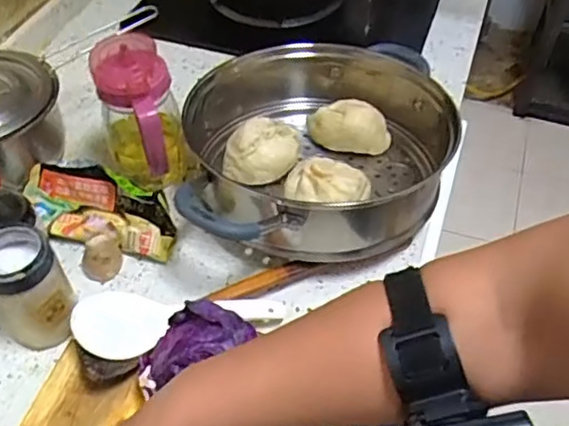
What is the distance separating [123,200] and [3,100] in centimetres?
16.7

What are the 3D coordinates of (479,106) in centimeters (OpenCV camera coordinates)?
(73.3, -40.1, 228.1)

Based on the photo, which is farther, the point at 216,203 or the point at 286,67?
the point at 286,67

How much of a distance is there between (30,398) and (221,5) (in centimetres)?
64.0

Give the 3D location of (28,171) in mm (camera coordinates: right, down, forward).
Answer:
(-291, -47, 676)

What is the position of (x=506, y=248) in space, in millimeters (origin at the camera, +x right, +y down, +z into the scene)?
(115, 19, 311)

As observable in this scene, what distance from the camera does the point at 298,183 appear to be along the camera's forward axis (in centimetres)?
60.2

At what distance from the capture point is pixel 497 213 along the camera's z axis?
1993mm

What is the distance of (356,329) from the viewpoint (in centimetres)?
32.1

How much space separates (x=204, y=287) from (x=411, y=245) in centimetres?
22.3

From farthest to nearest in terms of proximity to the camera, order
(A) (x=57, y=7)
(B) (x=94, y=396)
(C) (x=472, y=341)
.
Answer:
(A) (x=57, y=7) → (B) (x=94, y=396) → (C) (x=472, y=341)

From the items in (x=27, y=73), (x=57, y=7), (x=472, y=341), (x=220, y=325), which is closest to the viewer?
(x=472, y=341)

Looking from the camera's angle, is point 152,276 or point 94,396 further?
point 152,276

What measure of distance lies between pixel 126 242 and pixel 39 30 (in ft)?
1.397

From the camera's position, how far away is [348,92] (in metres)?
0.804

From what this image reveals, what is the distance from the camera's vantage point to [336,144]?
2.391 feet

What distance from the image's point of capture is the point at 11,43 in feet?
2.721

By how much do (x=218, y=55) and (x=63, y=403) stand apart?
0.549m

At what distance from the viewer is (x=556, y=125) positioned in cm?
221.2

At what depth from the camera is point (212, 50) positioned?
0.885 metres

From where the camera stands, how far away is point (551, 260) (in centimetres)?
27.9

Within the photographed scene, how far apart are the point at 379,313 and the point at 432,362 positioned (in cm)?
3.7

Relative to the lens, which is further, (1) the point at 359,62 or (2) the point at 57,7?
(2) the point at 57,7
